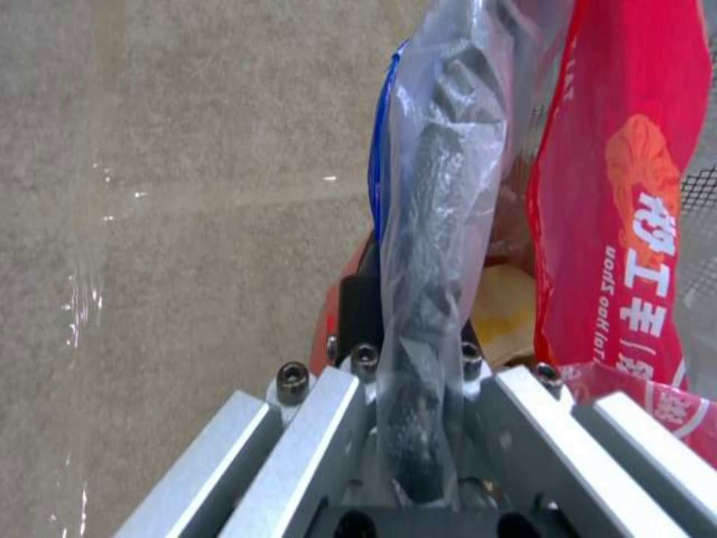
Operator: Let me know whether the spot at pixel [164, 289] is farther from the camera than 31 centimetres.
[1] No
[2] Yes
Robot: [2] Yes
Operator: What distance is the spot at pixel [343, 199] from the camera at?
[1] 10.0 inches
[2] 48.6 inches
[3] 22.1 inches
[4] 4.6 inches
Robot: [3] 22.1 inches
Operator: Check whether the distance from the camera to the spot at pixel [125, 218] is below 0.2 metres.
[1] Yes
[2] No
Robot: [2] No
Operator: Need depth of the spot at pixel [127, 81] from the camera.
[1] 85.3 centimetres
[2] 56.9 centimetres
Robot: [2] 56.9 centimetres
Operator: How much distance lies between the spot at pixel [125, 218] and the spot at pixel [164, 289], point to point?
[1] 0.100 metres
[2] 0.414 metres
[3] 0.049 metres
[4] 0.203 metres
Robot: [1] 0.100 metres
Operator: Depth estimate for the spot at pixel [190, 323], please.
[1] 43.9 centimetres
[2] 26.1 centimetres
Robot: [1] 43.9 centimetres
